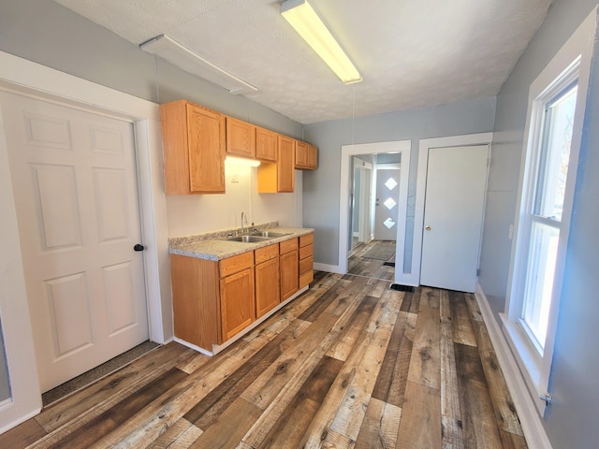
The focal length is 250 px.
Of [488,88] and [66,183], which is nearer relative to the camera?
[66,183]

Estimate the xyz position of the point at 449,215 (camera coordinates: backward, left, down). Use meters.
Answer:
(-3.50, -2.13, -0.13)

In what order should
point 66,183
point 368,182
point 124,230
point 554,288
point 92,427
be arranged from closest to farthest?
point 554,288, point 92,427, point 66,183, point 124,230, point 368,182

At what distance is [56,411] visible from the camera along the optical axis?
1606 mm

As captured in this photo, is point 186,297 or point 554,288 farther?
point 186,297

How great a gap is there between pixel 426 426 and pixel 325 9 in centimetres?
273

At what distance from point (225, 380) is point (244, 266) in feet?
3.09

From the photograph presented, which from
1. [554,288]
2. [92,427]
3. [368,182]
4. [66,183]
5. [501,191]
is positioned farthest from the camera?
[368,182]

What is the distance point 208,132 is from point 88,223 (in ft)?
3.96

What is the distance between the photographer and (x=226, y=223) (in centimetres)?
300

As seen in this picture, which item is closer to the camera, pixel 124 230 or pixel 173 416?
pixel 173 416

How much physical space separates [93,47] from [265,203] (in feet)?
7.63

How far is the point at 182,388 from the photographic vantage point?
71.4 inches

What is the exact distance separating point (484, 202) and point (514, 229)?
4.97ft

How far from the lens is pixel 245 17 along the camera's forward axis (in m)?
1.70

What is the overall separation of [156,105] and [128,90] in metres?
0.22

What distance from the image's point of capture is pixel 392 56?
2.18m

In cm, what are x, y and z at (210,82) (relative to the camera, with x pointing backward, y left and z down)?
(-262, 95, -150)

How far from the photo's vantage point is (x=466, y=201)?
339cm

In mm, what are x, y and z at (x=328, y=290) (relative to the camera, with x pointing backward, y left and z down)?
(-3627, -419, 967)

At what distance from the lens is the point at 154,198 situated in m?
2.17

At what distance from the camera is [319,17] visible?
1.67 m

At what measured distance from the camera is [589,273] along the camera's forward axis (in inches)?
40.1
